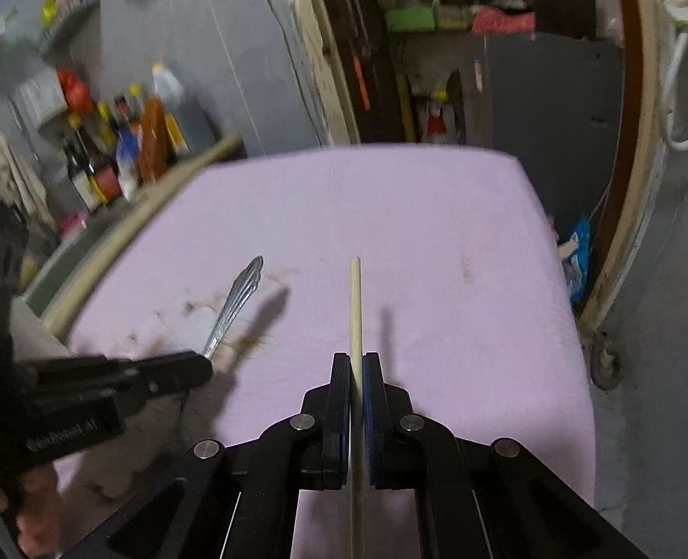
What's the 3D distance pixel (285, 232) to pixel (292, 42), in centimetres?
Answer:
46.1
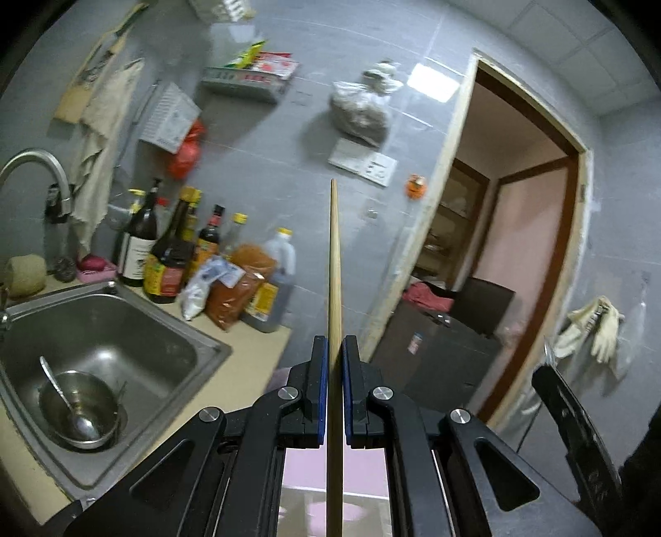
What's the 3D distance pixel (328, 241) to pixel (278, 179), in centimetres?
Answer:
22.0
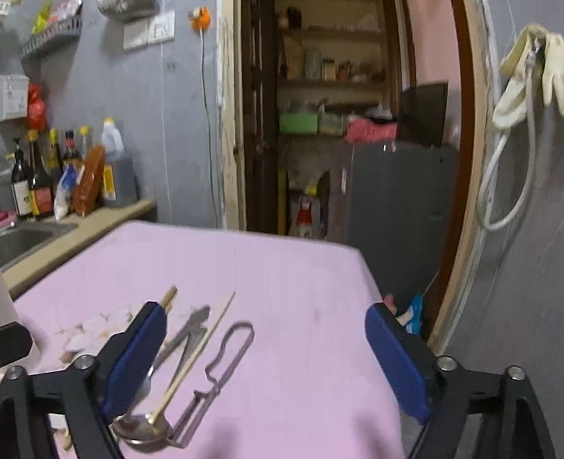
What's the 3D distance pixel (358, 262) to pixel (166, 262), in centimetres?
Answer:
29.8
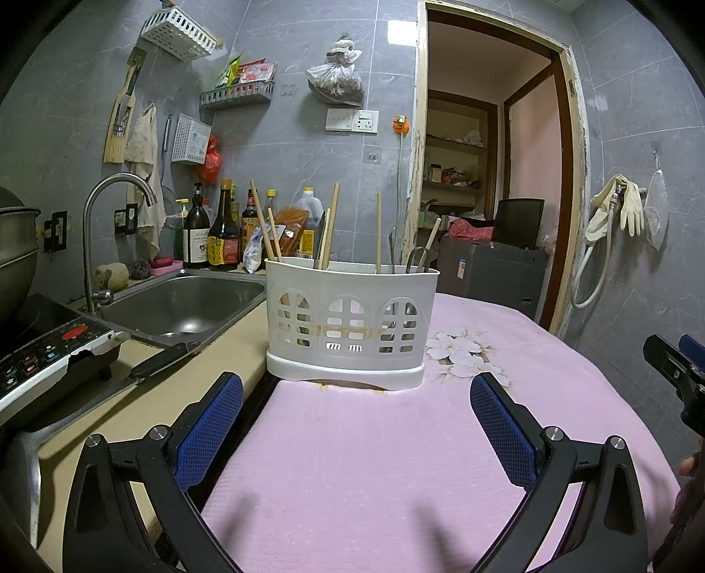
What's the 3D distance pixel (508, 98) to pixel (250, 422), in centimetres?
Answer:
248.8
